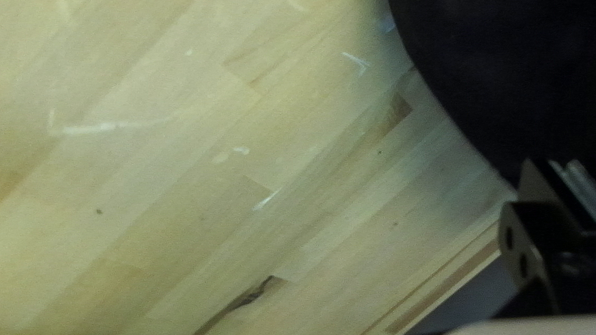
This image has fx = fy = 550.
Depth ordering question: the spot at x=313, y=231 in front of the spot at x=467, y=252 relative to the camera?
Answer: yes
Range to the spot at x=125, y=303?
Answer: 30.8 cm or so.
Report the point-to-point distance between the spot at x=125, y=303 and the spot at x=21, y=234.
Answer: Somewhere around 8.1 cm.
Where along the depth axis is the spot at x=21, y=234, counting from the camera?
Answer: Estimated at 24.5 cm.
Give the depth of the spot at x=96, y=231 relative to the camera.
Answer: I'd estimate 26.4 cm.
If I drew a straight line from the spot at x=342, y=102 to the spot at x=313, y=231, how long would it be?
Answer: I'd say 10.0 cm.
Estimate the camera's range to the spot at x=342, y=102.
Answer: It's about 28.0 cm away.
